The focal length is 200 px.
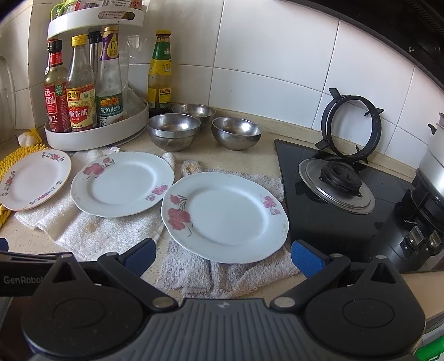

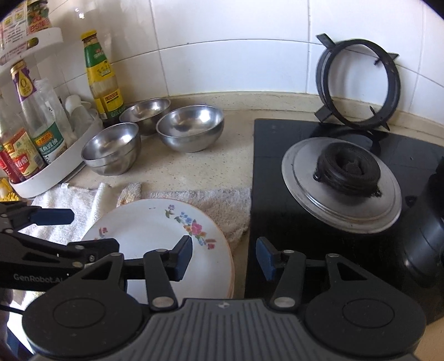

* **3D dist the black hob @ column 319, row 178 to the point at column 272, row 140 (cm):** 12
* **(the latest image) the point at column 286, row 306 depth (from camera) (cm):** 5
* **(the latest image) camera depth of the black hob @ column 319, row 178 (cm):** 26
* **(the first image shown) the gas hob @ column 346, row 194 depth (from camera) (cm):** 37
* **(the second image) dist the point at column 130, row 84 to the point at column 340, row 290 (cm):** 55
